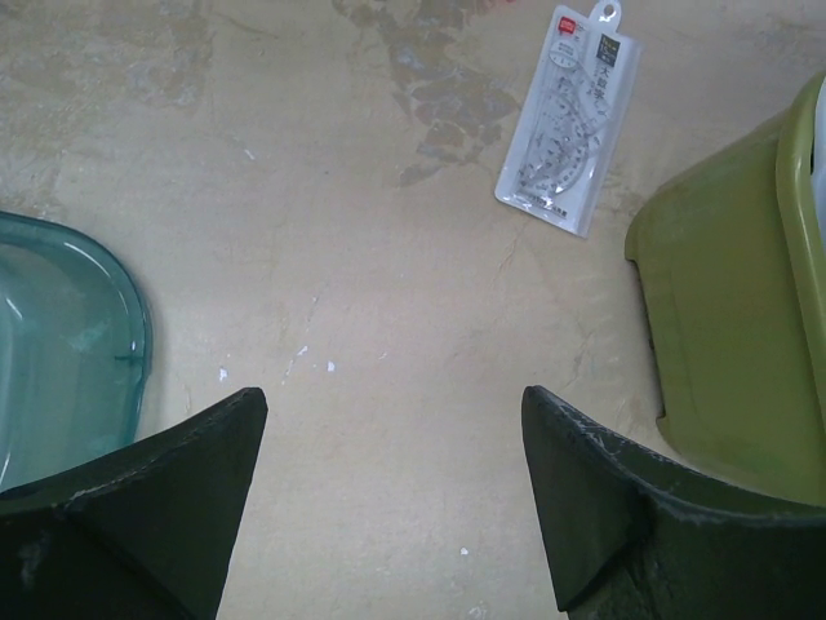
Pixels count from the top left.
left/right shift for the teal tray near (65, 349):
215mm left
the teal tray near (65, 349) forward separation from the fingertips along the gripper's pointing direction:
115mm
